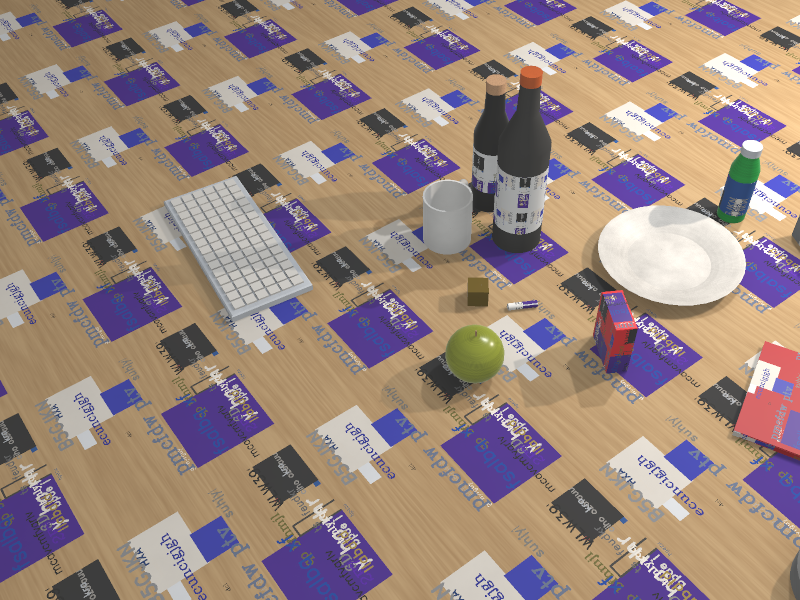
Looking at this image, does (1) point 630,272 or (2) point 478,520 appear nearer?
(2) point 478,520

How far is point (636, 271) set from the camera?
1362 mm

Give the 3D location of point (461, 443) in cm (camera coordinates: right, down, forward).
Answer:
(7.9, 18.6, 116.2)

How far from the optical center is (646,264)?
1.37 metres

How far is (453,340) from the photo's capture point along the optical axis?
1199mm

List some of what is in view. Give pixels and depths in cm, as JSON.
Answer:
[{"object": "box", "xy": [614, 331], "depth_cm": 117.5}, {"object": "mug", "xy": [447, 224], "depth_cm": 135.7}]

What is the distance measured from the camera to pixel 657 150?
156.9cm

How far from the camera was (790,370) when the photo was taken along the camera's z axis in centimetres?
121.9

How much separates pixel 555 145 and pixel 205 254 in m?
0.64

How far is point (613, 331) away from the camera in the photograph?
1.18 metres

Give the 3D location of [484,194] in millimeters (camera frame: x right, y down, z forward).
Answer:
(136, -169, 1444)

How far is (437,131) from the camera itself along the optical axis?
162.2 cm

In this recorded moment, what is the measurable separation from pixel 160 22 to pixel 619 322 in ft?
4.09

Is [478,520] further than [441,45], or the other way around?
[441,45]

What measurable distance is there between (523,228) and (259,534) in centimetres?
60.0

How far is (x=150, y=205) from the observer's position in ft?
4.92

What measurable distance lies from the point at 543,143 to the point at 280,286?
43.6cm

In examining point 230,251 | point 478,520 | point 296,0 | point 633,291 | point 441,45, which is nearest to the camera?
point 478,520
